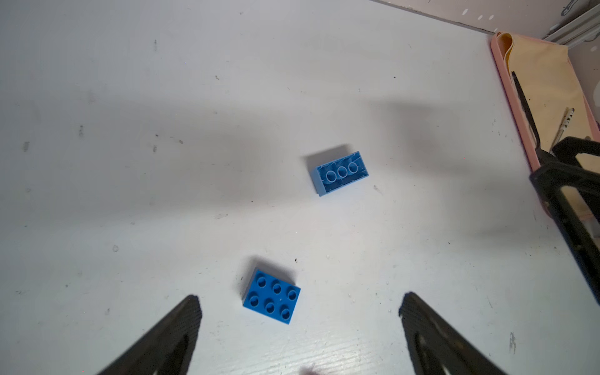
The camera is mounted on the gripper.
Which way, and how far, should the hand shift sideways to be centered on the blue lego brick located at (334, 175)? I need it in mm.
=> 41 mm to the right to line up with the blue lego brick located at (334, 175).
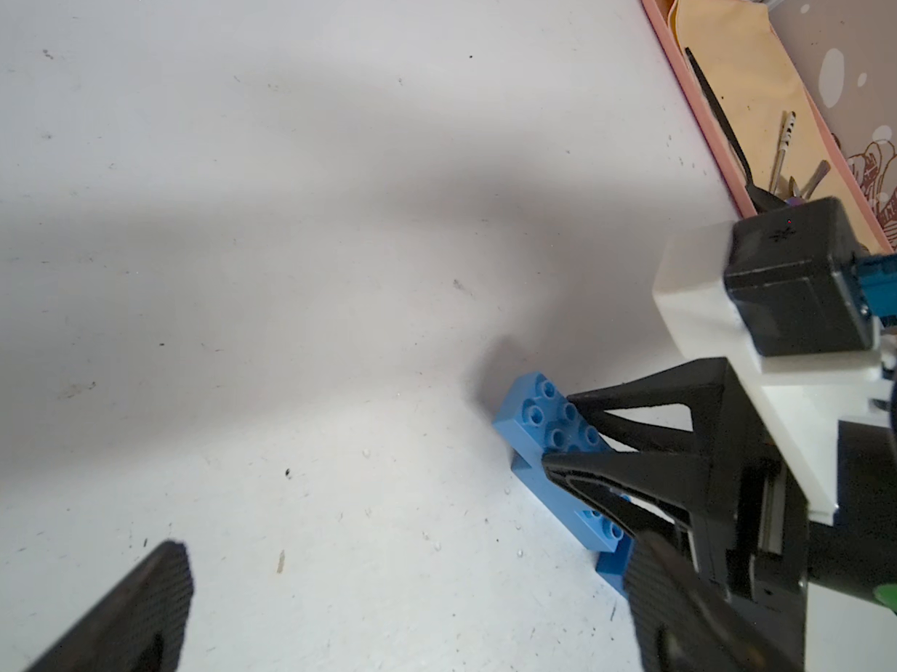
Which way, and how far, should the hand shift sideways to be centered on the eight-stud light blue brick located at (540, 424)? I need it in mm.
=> 62 mm to the right to line up with the eight-stud light blue brick located at (540, 424).
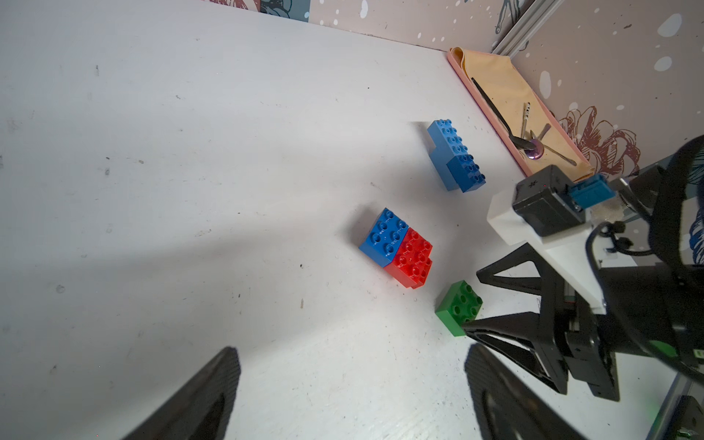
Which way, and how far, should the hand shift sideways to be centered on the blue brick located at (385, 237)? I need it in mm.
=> 35 mm to the right to line up with the blue brick located at (385, 237).
